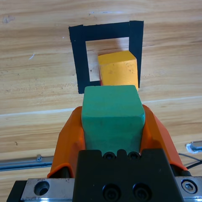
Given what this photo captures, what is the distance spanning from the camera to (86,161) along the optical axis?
7.3 cm

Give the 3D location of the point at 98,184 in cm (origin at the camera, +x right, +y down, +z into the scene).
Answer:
(-0.1, 3.2, 6.3)

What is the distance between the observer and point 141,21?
0.23 metres

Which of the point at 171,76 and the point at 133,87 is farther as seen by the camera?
the point at 171,76

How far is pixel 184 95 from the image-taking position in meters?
0.29

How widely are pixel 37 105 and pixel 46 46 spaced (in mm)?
101

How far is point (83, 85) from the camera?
0.27 metres

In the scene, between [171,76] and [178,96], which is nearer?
[171,76]

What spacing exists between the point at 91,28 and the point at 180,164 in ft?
0.66

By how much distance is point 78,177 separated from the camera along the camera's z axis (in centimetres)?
6.6

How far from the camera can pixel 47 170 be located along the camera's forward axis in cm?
36.9

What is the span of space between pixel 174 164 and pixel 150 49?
199mm

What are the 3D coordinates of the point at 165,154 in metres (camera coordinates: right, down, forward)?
(0.029, 0.025, 0.075)

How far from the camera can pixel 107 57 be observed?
0.19 m

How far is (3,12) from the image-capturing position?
0.21 meters

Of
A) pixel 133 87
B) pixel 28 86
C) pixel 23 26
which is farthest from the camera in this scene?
pixel 28 86

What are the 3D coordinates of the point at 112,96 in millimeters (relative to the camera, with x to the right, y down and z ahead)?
(8, -3, 120)

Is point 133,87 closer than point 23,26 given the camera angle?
Yes

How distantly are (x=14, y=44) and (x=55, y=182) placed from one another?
0.22 meters

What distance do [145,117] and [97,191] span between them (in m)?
0.07

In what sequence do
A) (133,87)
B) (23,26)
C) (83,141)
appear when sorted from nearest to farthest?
(83,141) → (133,87) → (23,26)

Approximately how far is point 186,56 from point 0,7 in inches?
10.51

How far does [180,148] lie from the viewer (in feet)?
1.19
